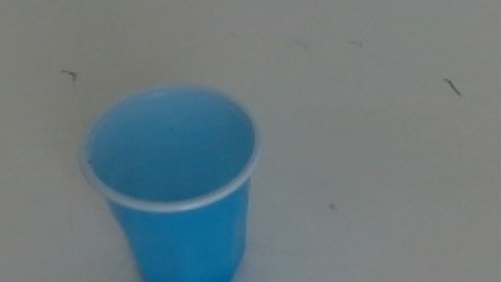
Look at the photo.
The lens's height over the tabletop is 359mm.
